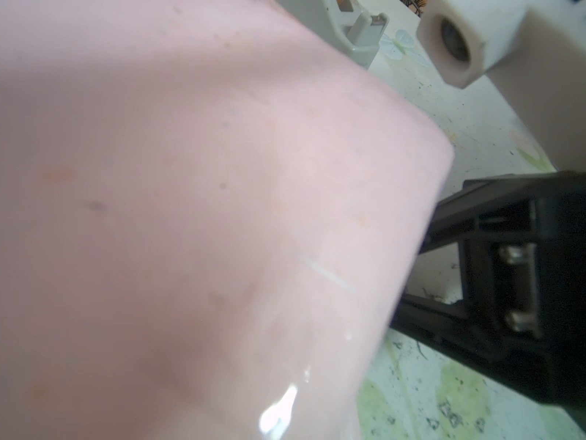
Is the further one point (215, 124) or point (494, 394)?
point (494, 394)

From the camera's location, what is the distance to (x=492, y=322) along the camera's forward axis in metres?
0.097

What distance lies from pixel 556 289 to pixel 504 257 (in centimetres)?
1.3

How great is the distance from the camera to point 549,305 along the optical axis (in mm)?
84

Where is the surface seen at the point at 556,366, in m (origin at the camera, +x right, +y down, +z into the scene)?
(0.079, 0.041, 0.085)

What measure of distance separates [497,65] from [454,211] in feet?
0.161

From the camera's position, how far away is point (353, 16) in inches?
9.00

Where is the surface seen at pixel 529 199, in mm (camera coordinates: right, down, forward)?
(71, -6, 82)

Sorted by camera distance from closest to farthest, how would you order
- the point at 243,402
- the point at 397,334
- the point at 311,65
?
the point at 243,402, the point at 311,65, the point at 397,334

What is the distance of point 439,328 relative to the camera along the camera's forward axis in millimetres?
103

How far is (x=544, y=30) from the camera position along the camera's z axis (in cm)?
7.7

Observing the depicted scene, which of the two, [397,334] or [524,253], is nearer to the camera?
[524,253]

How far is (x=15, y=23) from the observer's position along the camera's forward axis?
1.56 inches

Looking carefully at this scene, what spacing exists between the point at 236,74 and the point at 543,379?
12.4 centimetres

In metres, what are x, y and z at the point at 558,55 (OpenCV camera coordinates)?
(0.076, -0.044, 0.079)

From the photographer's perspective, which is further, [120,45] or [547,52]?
[547,52]

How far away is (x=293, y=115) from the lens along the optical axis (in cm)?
5.2

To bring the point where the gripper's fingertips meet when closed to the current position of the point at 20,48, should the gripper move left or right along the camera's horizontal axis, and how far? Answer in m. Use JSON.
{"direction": "left", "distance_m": 0.039}

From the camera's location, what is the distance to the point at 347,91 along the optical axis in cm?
6.2

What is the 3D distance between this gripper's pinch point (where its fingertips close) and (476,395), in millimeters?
114

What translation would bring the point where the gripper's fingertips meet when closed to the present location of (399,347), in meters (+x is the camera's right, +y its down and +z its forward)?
(0.062, 0.011, 0.035)

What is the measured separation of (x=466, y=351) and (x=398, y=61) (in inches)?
12.44

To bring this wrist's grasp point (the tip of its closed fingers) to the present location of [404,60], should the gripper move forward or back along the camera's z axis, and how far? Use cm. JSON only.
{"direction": "forward", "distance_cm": 22.4}

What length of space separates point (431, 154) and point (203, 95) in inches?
2.20

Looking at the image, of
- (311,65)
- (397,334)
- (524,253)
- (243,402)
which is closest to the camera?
(243,402)

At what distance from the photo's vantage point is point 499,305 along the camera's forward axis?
95 mm
